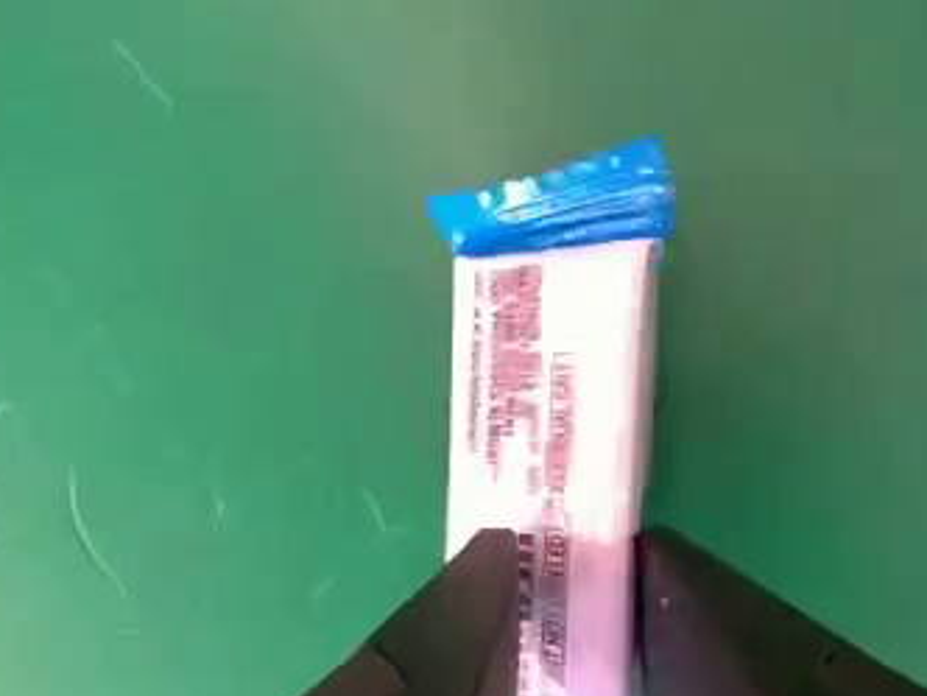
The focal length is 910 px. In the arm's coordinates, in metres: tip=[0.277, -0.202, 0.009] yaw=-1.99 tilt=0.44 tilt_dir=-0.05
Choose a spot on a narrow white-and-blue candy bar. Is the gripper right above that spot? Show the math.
Narrow white-and-blue candy bar: at (554, 437)
Spot straight below the gripper: (586, 573)
Gap right in the image ≈ -0.004 m
Gap up in the image ≈ 0.016 m
Image right, in the arm's axes = (cos(yaw), sin(yaw)) = (cos(-1.99), sin(-1.99)) = (-0.407, -0.913)
Image up, in the arm's axes = (-sin(yaw), cos(yaw)) = (0.913, -0.407)
Move = gap right * image right + gap up * image up = -0.004 * (-0.407, -0.913) + 0.016 * (0.913, -0.407) = (0.016, -0.003) m
Goal = tip + move = (0.277, -0.202) + (0.016, -0.003) = (0.293, -0.205) m
Distance to move = sqrt(0.016^2 + (-0.003)^2) = 0.016 m
Lined up (within 0.02 m)? 0.016 < 0.02, so yes
